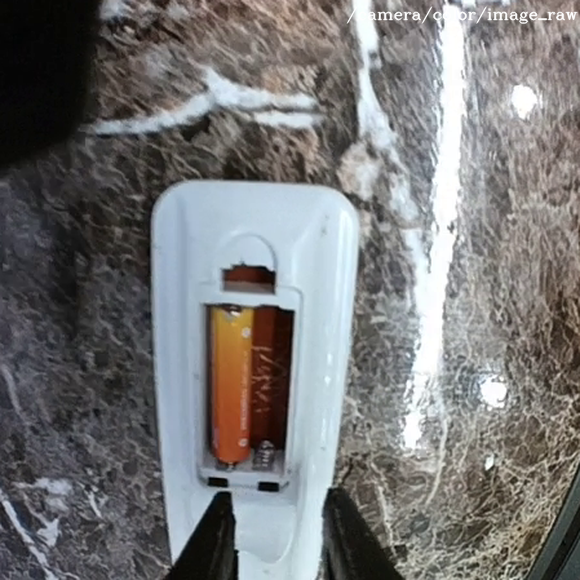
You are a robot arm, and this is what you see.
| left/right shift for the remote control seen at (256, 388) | left by 0.6 centimetres |
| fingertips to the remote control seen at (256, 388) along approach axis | 2.5 centimetres |
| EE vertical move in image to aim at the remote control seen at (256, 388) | up |
